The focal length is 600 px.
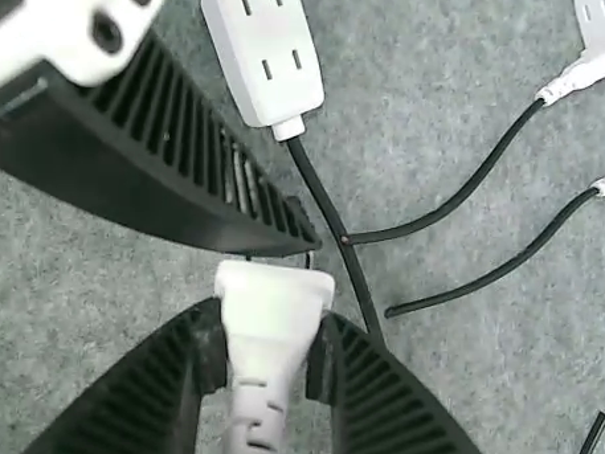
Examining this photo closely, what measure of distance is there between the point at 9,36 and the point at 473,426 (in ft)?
0.89

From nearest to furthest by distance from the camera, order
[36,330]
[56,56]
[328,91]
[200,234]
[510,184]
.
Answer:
[56,56]
[200,234]
[36,330]
[328,91]
[510,184]

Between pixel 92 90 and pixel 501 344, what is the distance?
0.842 ft

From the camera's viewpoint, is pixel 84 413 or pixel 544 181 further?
pixel 544 181

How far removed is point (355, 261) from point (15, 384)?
0.13 metres

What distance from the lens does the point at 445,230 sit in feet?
0.90

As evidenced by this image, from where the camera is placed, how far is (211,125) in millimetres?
105

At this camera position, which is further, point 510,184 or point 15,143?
point 510,184

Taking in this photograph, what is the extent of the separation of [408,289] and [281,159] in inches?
3.26

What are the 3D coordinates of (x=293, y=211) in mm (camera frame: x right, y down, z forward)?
(-2, -3, 123)

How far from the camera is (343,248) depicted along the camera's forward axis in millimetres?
244

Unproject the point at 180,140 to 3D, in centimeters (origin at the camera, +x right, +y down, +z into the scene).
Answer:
(-1.9, -1.4, 9.5)

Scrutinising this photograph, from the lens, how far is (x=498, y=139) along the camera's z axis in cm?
28.3

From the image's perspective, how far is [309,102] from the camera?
0.741ft

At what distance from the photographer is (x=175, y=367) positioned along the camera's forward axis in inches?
4.29

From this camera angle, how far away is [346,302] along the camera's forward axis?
0.26 meters

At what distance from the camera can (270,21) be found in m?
0.21

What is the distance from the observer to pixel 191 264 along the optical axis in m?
0.23

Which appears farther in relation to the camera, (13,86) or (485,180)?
(485,180)

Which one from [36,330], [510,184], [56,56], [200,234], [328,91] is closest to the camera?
[56,56]

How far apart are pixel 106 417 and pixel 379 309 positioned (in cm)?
18.2

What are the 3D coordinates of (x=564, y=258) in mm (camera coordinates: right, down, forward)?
(130, 16, 306)

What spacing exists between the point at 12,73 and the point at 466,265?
0.777 ft
